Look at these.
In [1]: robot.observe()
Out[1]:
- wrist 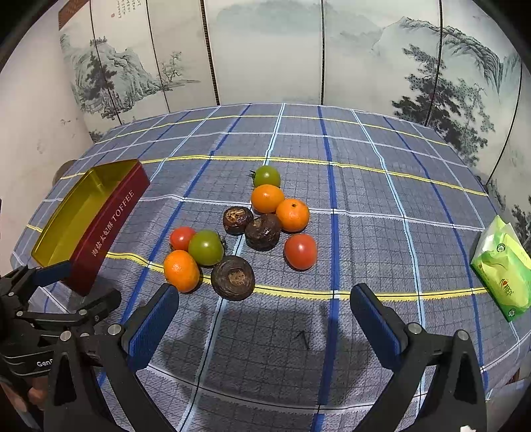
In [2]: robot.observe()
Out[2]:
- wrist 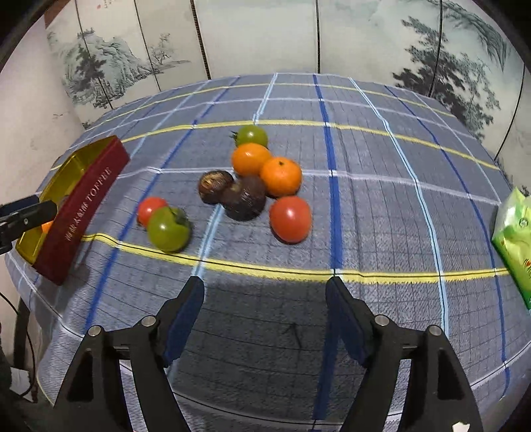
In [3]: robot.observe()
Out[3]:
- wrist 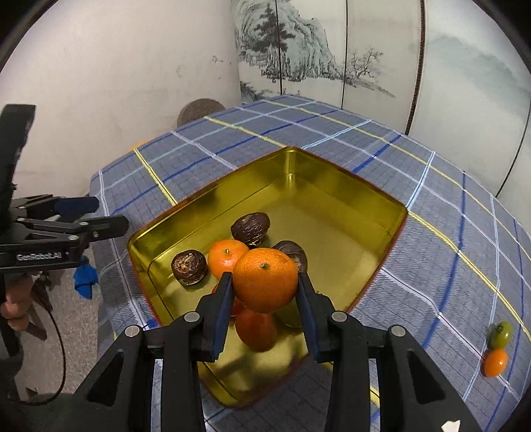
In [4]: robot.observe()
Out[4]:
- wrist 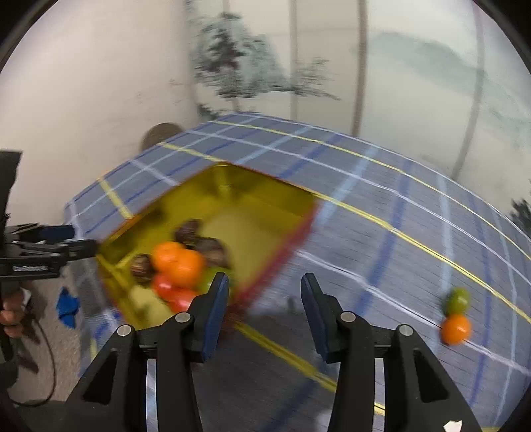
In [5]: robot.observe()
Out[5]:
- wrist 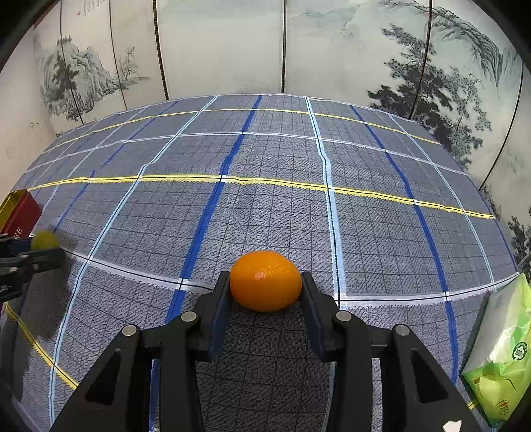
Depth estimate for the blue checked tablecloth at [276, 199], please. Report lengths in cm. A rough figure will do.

~17 cm

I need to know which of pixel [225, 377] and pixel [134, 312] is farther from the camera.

pixel [134, 312]

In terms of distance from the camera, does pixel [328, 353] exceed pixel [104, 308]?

no

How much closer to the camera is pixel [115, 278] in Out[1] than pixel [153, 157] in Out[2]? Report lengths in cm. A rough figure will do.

7 cm

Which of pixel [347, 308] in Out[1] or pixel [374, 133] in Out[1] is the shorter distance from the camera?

pixel [347, 308] in Out[1]

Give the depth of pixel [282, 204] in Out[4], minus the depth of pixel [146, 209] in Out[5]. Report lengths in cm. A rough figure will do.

11 cm

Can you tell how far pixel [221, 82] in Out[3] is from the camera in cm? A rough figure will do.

~141 cm

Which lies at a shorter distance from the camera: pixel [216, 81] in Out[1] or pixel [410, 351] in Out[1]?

pixel [410, 351] in Out[1]

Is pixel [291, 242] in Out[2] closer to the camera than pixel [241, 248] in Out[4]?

yes

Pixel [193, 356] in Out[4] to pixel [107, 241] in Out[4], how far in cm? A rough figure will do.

~22 cm

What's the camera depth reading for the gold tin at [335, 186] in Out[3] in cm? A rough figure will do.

~24 cm

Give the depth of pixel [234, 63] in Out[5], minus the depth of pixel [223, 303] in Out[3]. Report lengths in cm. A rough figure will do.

49 cm

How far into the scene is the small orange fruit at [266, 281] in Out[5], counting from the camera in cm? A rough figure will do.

~10 cm

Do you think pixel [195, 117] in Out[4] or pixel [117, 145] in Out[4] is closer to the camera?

pixel [117, 145] in Out[4]

